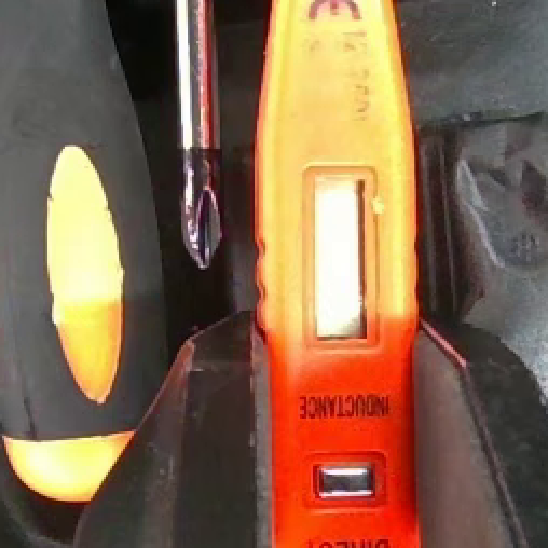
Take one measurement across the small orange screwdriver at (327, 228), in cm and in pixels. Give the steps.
True size ≈ 1.7 cm
Endpoints: (257, 230), (415, 226)
Size in the image = √((415 - 257)² + (230 - 226)²) = 158 px
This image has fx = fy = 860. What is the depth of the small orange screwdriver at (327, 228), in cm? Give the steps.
Distance = focal length · true size / size in the image = 860 · 1.7 / 158 = 9.3 cm
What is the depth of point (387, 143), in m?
0.090
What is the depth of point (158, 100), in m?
0.116
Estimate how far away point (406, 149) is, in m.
0.091
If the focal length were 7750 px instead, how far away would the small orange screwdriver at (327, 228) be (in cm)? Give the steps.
Distance = focal length · true size / size in the image = 7750 · 1.7 / 158 = 83.4 cm
